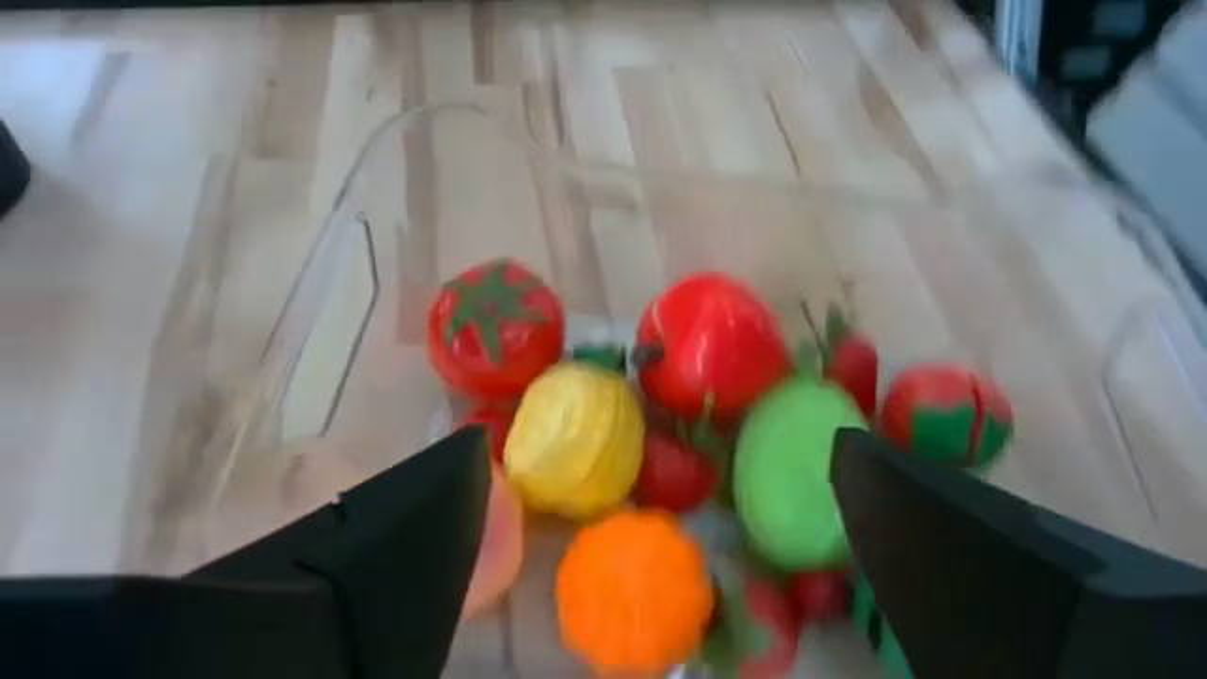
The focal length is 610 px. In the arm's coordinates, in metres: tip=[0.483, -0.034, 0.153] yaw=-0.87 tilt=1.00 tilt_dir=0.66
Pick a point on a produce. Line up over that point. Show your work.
Produce: at (634, 587)
Spot straight below the gripper: (626, 599)
Offset right in the image ≈ 0.003 m
Offset up in the image ≈ 0.003 m
Image right, in the arm's axes = (cos(yaw), sin(yaw)) = (cos(-0.87), sin(-0.87)) = (0.645, -0.764)
Image up, in the arm's axes = (-sin(yaw), cos(yaw)) = (0.764, 0.645)
Move = offset right × image right + offset up × image up = 0.003 × (0.645, -0.764) + 0.003 × (0.764, 0.645) = (0.004, 0.000) m
Goal = tip + move = (0.483, -0.034) + (0.004, 0.000) = (0.487, -0.034) m
Length of the move = √(0.004² + 0.000²) = 0.004 m
Lined up to begin with (within 0.02 m)? 0.004 < 0.02, so yes
